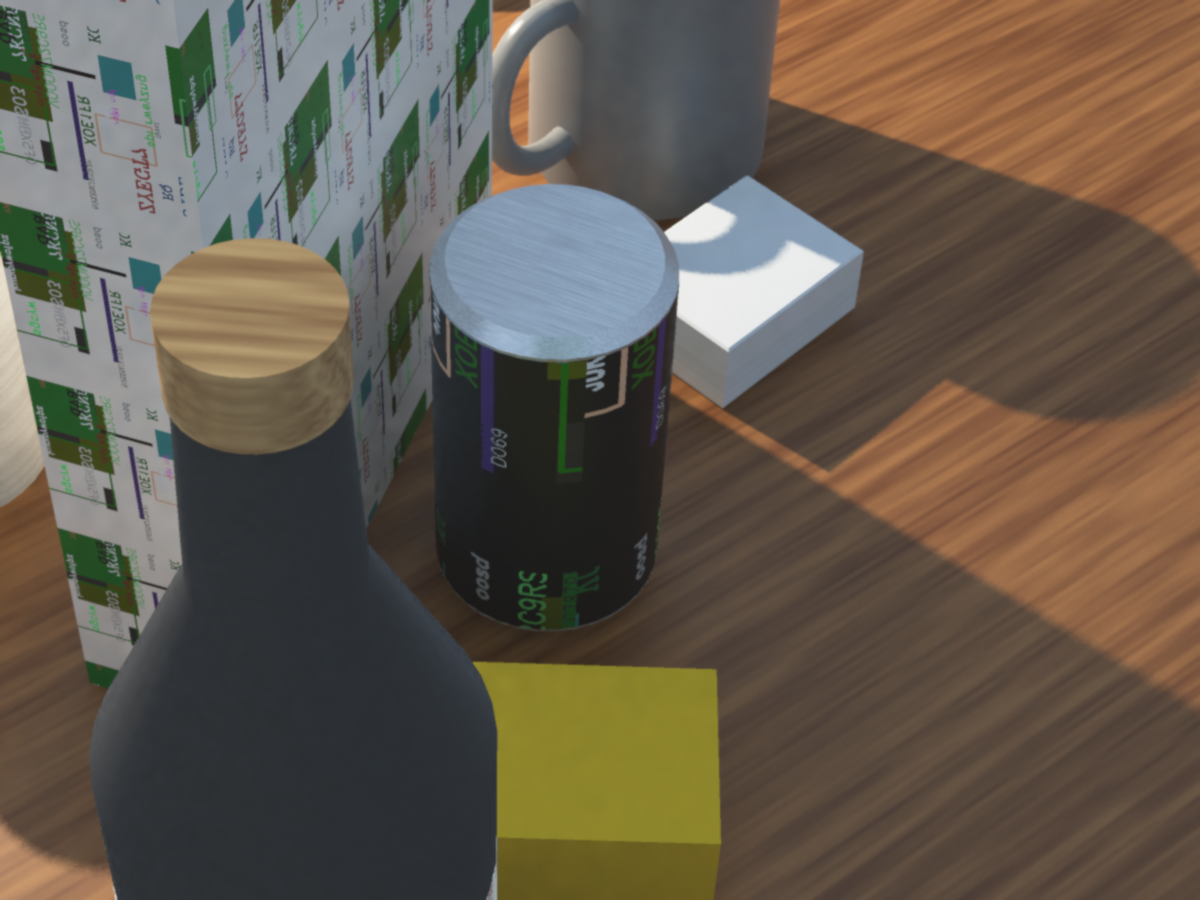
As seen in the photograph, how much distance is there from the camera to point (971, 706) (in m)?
0.692

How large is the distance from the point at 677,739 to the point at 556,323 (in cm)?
11.4

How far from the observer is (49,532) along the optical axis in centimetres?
72.2

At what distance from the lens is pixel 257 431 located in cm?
36.5

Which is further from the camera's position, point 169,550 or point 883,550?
point 883,550

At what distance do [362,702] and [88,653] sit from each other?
27.9 centimetres

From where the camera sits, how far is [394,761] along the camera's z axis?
42.2 centimetres

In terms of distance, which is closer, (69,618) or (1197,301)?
(69,618)

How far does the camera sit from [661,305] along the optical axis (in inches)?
24.64

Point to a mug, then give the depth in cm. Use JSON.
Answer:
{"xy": [639, 97], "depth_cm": 78.3}

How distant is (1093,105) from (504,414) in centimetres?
33.4

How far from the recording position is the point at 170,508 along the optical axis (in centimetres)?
61.1

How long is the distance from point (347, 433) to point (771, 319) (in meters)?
0.387

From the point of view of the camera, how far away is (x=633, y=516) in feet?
2.218

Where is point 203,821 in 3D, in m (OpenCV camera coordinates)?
(-0.069, 0.065, 0.420)

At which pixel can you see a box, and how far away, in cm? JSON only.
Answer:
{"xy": [754, 287], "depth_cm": 76.4}

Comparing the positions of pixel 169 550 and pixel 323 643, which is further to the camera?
pixel 169 550

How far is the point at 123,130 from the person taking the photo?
51.7 centimetres

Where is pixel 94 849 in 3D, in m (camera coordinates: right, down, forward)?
(-0.136, 0.108, 0.650)
